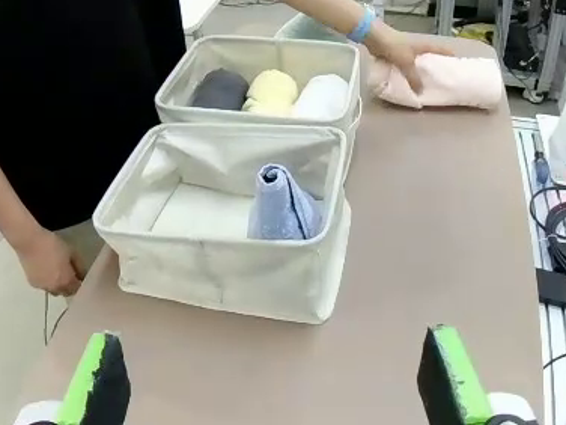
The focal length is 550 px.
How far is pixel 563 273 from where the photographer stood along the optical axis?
840 mm

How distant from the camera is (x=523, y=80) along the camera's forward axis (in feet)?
8.08

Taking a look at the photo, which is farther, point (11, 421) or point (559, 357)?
point (11, 421)

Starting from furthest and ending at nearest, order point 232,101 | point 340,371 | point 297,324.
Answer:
point 232,101 > point 297,324 > point 340,371

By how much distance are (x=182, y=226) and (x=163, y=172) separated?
0.09 meters

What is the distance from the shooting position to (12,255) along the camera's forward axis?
196.6cm

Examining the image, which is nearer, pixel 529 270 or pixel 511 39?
pixel 529 270

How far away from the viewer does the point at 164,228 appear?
756mm

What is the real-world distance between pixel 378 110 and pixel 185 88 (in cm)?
34.1

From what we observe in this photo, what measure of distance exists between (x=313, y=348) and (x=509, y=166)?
0.46m

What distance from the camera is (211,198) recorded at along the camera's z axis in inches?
31.29

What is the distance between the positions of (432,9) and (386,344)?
2906 millimetres

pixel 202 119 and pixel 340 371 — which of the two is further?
pixel 202 119

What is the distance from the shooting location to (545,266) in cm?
86.2

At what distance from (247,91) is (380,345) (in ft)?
1.62

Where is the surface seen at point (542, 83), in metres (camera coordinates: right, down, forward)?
(1.284, -0.623, 2.429)

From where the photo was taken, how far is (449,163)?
84.2cm

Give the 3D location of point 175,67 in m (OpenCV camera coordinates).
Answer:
(-0.184, -0.249, 0.899)

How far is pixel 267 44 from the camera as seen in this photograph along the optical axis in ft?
2.91

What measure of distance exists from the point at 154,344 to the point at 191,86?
1.489 ft

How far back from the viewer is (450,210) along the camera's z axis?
76.8cm

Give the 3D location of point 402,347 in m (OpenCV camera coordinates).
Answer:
(0.140, 0.157, 0.613)

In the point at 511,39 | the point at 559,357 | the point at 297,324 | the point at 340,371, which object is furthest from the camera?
the point at 511,39
